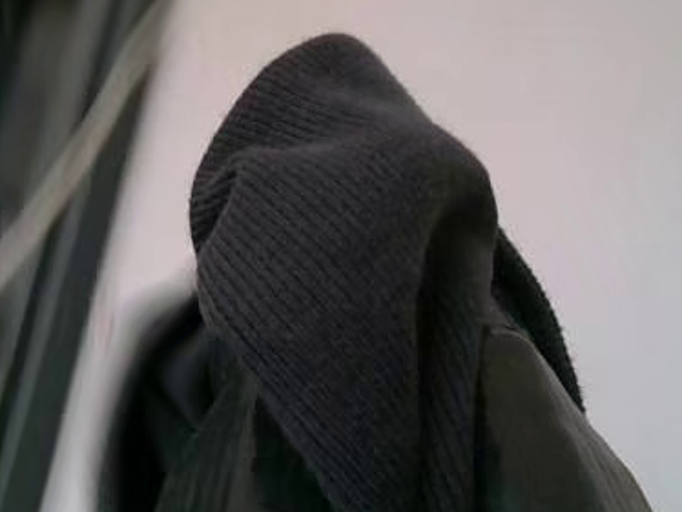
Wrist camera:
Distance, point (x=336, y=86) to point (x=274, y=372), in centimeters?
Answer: 3.6 centimeters
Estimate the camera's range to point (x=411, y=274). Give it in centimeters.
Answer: 6.4 centimeters
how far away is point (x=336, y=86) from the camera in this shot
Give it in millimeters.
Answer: 82 millimeters
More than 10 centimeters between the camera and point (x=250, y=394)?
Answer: nope
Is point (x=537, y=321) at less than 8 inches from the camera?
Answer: yep
